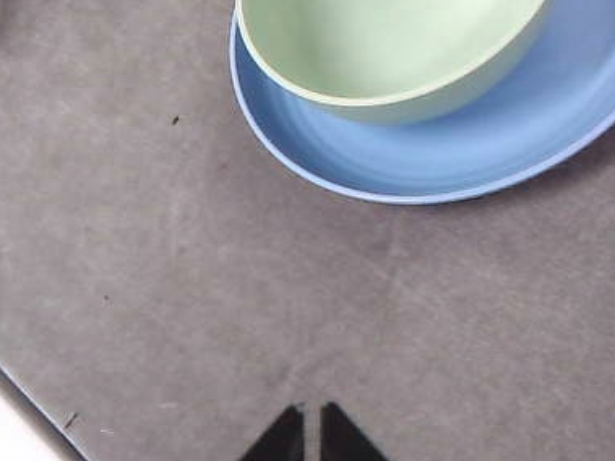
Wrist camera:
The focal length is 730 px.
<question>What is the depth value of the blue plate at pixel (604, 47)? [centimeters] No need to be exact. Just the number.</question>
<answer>30</answer>
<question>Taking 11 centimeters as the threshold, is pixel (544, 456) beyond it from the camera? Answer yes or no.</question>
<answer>yes</answer>
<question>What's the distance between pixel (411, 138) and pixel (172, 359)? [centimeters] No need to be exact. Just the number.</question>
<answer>15</answer>
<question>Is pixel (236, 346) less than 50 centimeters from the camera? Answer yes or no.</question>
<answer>yes</answer>
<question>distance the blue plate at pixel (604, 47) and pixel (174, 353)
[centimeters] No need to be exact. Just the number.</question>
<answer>23</answer>
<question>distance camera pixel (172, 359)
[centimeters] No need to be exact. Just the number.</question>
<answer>33</answer>
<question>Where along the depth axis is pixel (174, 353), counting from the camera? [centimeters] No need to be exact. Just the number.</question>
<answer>33</answer>
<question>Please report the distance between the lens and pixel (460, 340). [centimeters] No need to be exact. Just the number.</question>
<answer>29</answer>
